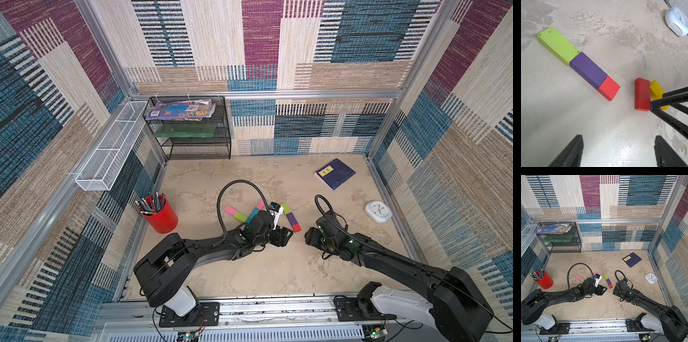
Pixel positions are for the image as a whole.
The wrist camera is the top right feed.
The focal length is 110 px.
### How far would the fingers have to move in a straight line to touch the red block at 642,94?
Close to 5.5 in.

